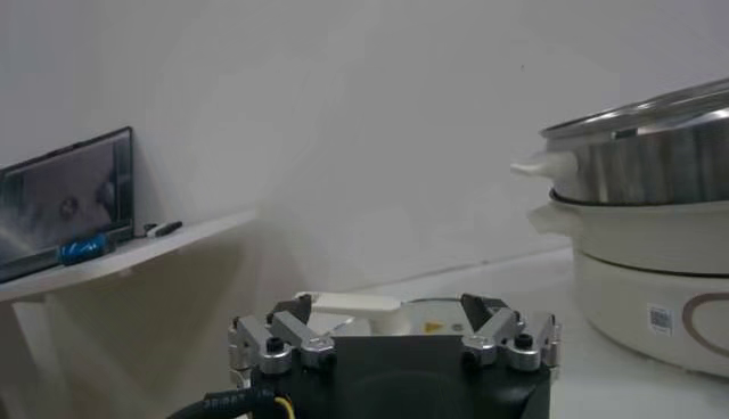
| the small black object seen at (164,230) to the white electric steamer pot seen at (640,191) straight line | 64.7 cm. |
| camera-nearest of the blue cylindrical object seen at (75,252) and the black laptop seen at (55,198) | The blue cylindrical object. |
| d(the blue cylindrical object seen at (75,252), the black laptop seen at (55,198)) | 43.9 cm. |
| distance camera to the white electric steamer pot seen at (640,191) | 28.5 cm. |
